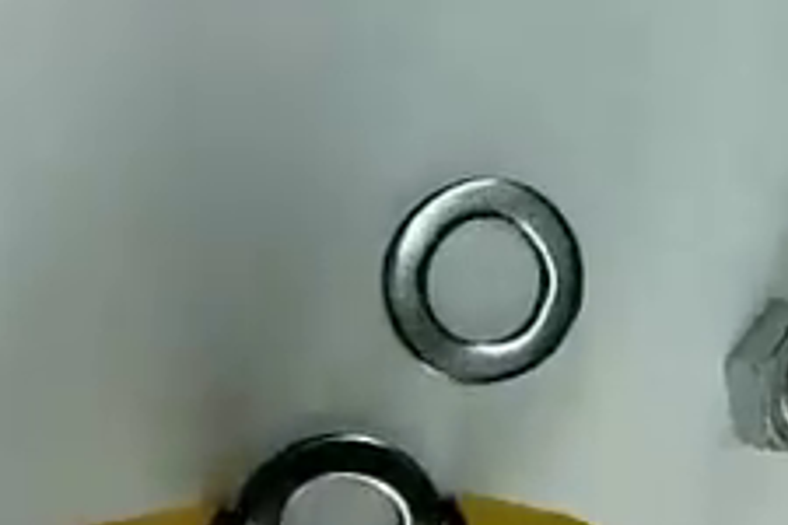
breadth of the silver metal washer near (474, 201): 3.6 cm
